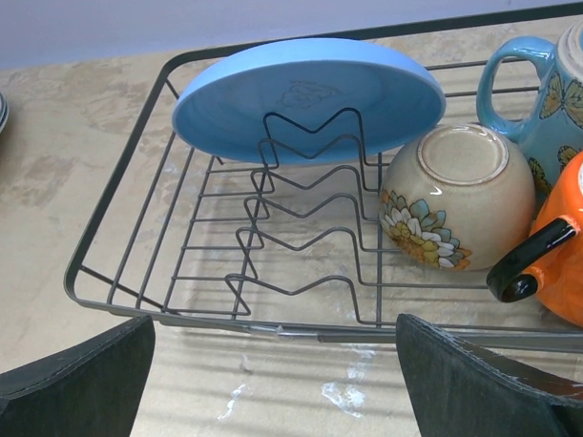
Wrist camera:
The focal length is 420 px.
11 centimetres forward along the gripper axis — would that still leave it short of the blue plate at pixel [297, 85]? (yes/no) -> Yes.
lateral offset of the blue plate at pixel [297, 85] from the gripper fingers in centimeters? -> 1.9 centimetres to the right.
how far ahead along the gripper direction is the rack at pixel [283, 255]
I need it in centimeters. -> ~16.9 centimetres.
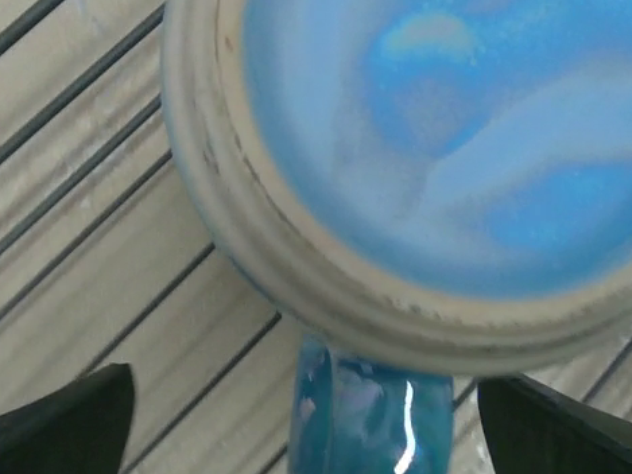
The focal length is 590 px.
lateral offset of the light-blue mug at pixel [456, 70] from the gripper fingers in centimeters? -> 2.1 centimetres to the right.
